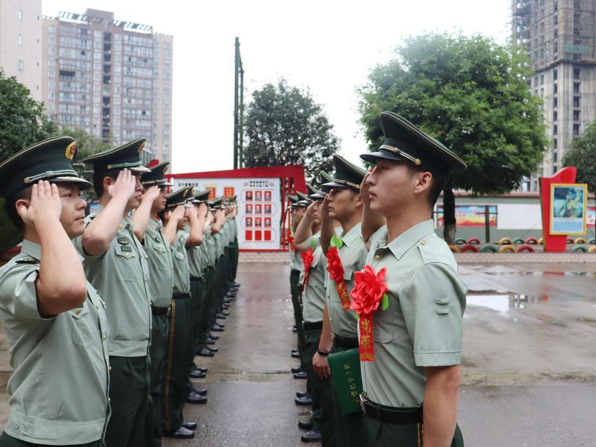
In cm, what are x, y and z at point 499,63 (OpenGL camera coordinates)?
(717, 571, -2238)

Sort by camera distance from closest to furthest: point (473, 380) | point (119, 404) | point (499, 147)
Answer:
1. point (119, 404)
2. point (473, 380)
3. point (499, 147)

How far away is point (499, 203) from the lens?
3281cm

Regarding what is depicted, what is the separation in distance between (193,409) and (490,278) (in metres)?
12.1

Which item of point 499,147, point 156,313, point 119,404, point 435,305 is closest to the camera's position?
point 435,305

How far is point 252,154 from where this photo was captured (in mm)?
25562

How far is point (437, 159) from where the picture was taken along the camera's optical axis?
7.43ft

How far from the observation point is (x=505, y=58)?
73.1 feet

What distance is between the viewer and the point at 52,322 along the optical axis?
2152 mm

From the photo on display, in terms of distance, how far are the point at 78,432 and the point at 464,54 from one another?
22.2 m

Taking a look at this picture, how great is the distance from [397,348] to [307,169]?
23.6 meters

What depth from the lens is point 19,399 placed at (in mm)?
2138

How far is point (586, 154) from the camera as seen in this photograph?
3242cm

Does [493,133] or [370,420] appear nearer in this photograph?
[370,420]

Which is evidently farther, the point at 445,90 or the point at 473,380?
the point at 445,90

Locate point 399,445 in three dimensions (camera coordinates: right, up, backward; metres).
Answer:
(0.34, -0.75, -2.10)

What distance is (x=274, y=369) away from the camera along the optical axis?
6836 mm

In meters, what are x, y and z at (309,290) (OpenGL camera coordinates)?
(0.09, -0.52, -4.86)

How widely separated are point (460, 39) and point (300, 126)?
6939 millimetres

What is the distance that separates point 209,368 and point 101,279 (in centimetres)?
378

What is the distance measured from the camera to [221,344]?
8162 millimetres

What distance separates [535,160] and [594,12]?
6297cm

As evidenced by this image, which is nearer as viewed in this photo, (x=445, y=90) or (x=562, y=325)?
(x=562, y=325)
